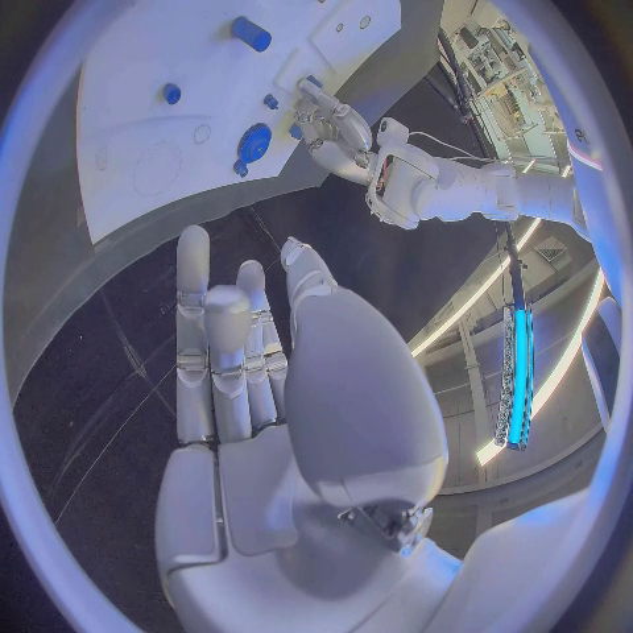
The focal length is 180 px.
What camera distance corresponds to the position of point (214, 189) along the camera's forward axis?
0.847 feet

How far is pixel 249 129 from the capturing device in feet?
0.67

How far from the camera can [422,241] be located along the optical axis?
997 mm

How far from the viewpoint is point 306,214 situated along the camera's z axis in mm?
1022

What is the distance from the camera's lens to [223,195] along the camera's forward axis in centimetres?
29.7

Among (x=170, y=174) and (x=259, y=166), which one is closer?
(x=170, y=174)

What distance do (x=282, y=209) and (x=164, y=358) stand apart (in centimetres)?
91.1

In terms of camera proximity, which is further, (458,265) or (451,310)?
(451,310)

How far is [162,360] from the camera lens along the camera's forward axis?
0.55m

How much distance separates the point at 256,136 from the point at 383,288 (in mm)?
1091

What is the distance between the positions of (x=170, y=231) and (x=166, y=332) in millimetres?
512

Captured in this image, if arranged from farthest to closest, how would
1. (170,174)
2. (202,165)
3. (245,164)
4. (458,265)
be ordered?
(458,265)
(245,164)
(202,165)
(170,174)

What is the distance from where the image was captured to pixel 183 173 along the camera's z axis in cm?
17.2

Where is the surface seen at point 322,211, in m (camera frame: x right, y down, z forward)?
(0.064, -0.501, 0.996)

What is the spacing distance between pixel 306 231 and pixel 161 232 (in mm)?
923

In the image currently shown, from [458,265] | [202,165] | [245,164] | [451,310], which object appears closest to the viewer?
[202,165]

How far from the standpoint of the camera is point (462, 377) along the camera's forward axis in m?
2.05

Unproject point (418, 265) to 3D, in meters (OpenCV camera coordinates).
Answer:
(0.723, -0.272, 1.056)

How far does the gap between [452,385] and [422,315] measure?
179.7 centimetres

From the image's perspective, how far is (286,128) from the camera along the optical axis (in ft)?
0.87

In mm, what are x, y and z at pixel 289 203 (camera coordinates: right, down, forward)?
(-136, -552, 1005)

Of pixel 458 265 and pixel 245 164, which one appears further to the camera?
pixel 458 265

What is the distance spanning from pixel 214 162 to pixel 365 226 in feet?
3.16
